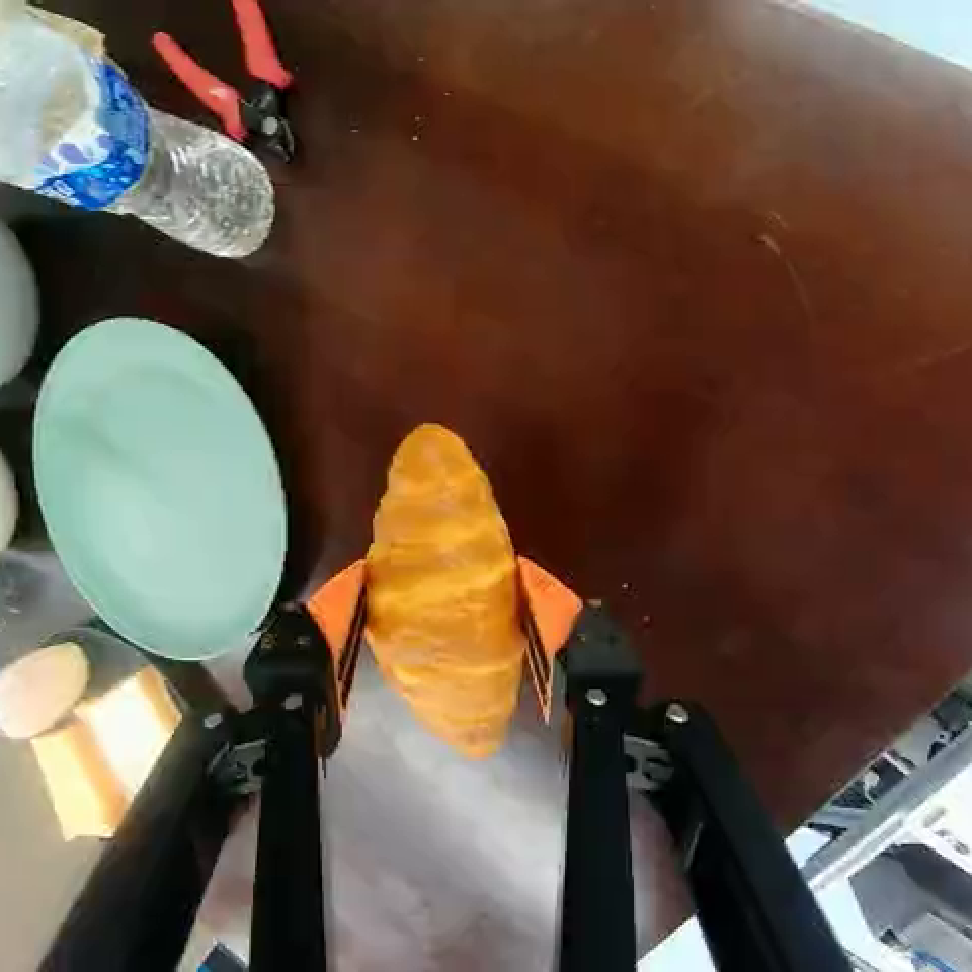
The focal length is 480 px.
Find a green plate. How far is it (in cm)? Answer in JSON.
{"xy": [158, 489], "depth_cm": 36.2}
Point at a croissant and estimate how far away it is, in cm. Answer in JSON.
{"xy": [440, 588], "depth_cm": 16.7}
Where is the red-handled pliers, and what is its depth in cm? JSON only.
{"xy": [266, 118], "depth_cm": 26.9}
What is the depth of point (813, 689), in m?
0.233
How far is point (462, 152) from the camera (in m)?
0.243
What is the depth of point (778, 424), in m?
0.217
